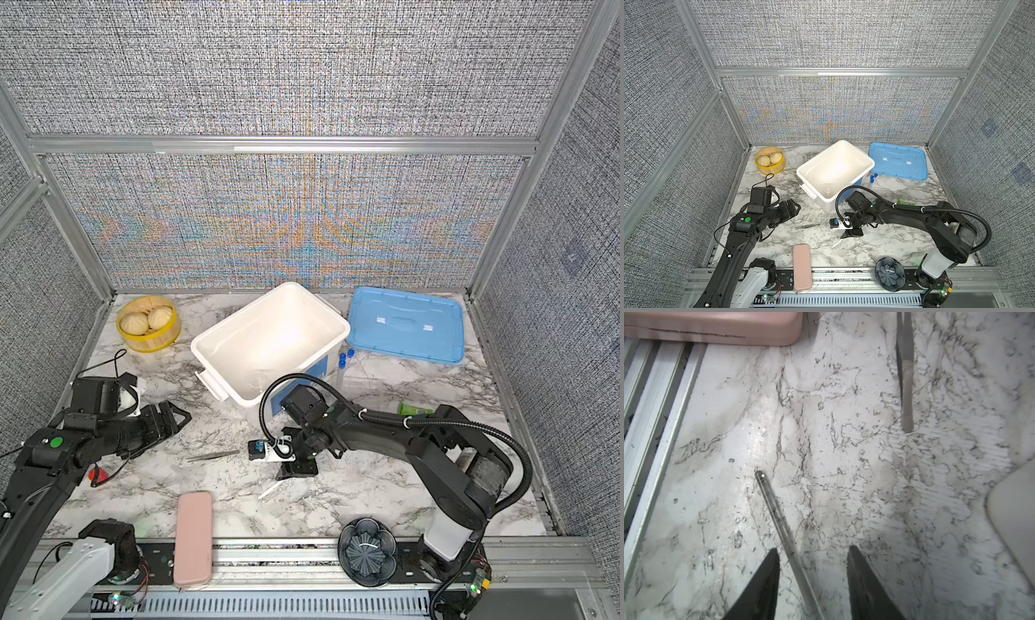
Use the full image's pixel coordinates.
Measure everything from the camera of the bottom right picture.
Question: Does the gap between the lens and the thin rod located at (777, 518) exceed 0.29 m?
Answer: No.

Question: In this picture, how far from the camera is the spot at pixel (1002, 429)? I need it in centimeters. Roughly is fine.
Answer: Approx. 15 cm.

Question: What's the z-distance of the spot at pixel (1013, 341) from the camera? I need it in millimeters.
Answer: Approx. 160 mm.

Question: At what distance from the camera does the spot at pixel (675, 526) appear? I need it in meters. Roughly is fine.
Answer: Approx. 0.12 m.

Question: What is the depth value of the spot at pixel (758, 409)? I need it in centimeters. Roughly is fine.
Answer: Approx. 13 cm.

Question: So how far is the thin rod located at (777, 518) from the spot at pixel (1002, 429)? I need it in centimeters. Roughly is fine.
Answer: Approx. 18 cm.

